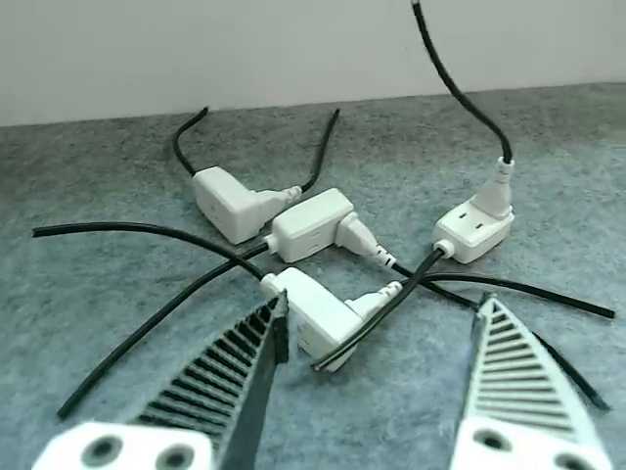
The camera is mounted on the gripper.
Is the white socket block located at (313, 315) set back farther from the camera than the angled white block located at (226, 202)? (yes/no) no
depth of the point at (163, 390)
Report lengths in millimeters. That's 88 mm.
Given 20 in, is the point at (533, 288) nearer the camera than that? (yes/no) yes
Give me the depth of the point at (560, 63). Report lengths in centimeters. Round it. Depth: 44 cm.
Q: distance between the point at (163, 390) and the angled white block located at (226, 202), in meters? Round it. Somewhere around 0.18 m.
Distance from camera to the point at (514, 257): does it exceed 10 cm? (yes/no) yes
